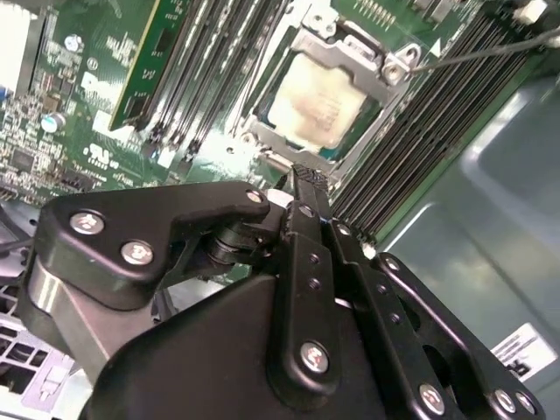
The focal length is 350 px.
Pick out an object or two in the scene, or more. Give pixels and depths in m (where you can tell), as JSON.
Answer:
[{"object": "cpu cover", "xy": [351, 51], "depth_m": 0.170}, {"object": "thin metal lever", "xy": [472, 52]}]

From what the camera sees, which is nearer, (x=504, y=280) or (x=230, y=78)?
(x=504, y=280)

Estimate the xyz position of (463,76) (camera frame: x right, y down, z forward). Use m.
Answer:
(0.098, -0.070, 0.182)

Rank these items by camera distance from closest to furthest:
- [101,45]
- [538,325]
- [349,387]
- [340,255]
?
[349,387] → [340,255] → [538,325] → [101,45]

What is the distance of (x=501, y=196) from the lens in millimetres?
172

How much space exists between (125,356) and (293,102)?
0.152 metres

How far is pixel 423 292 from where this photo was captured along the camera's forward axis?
0.361 ft

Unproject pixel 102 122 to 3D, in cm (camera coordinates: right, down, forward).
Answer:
(-9.7, -4.8, 19.1)

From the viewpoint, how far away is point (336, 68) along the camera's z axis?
174 mm

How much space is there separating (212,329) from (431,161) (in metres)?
0.183

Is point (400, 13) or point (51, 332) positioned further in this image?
point (400, 13)

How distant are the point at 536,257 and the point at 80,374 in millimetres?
219

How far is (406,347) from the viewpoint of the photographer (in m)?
0.076

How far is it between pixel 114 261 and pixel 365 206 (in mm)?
178

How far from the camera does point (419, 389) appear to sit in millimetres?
66

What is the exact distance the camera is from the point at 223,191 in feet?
0.351

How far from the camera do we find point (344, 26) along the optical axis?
167 millimetres

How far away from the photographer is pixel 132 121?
0.175m
